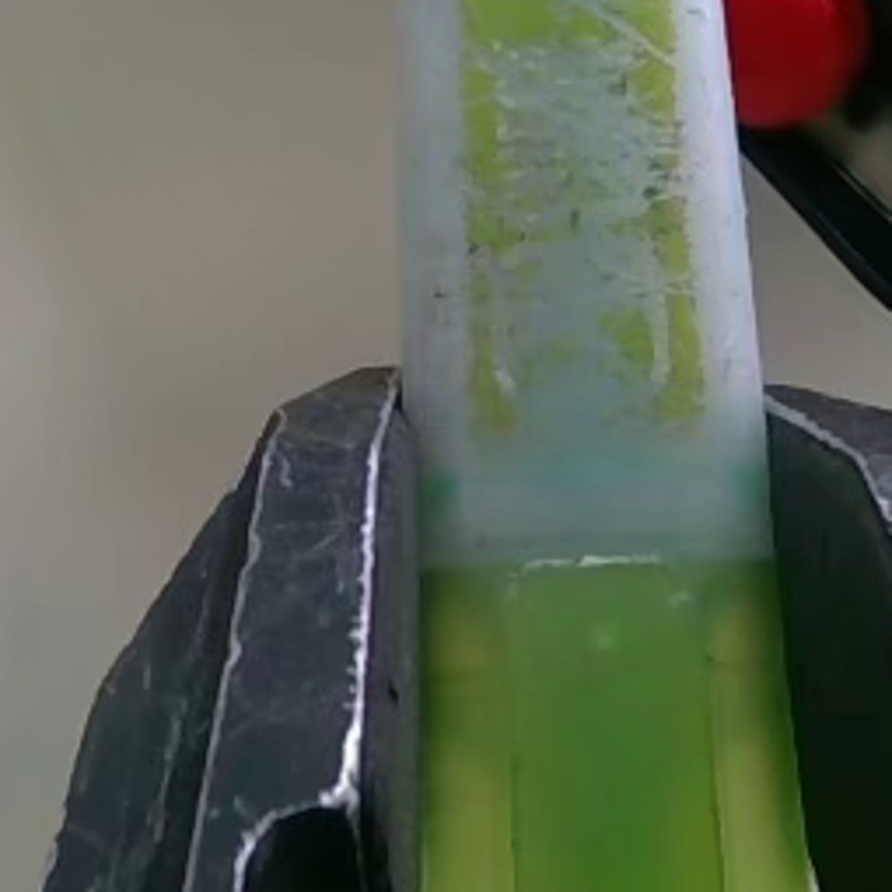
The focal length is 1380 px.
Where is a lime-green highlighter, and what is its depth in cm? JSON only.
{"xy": [613, 830], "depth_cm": 8.1}
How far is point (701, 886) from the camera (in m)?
0.080
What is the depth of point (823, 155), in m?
0.154
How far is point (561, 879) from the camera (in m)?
0.080
